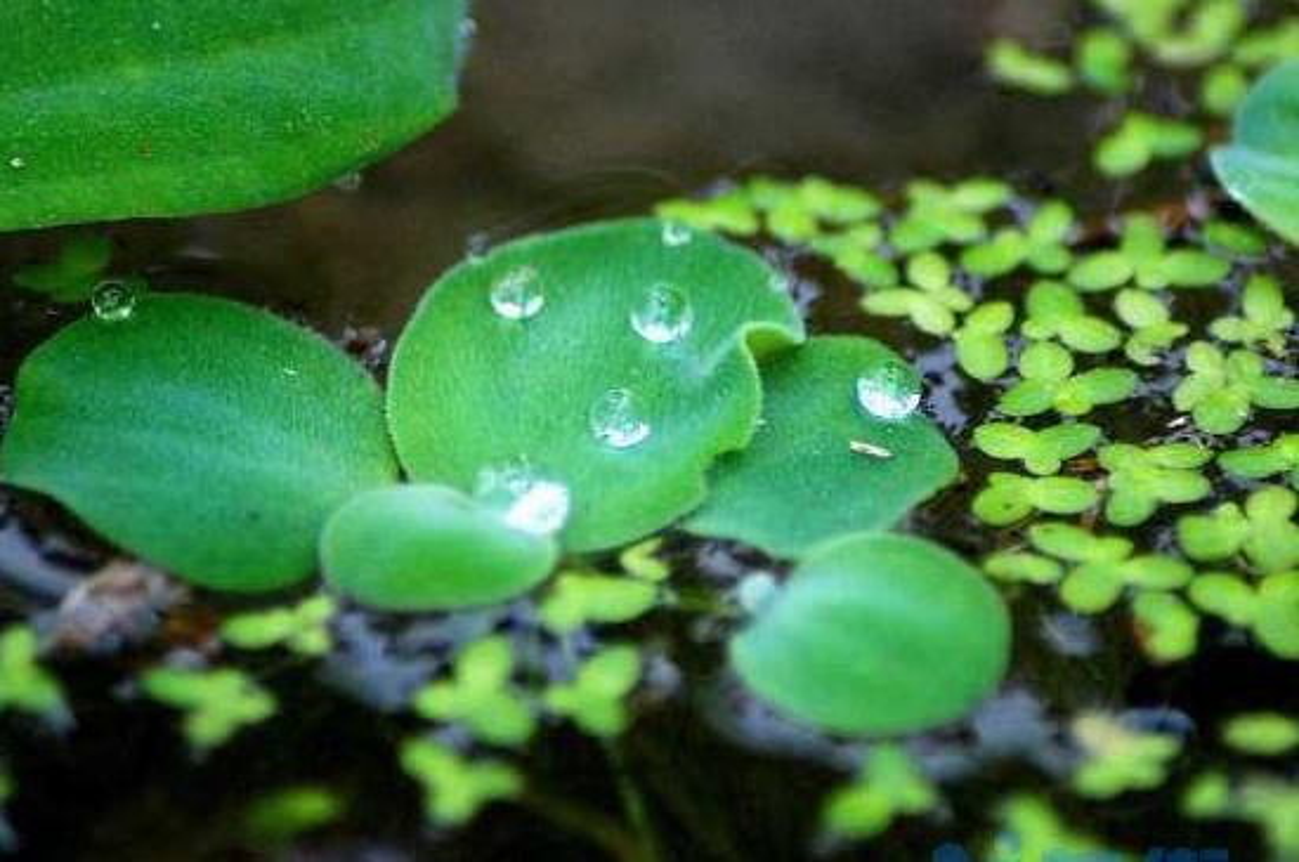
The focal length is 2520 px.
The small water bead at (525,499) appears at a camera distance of 0.14 m.
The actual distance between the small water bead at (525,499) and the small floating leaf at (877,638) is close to 0.02 m.
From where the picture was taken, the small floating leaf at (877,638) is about 0.13 m away.
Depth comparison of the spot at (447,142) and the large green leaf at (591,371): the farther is the spot at (447,142).
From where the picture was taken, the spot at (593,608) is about 0.14 m away.
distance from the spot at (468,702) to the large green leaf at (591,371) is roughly 0.02 m
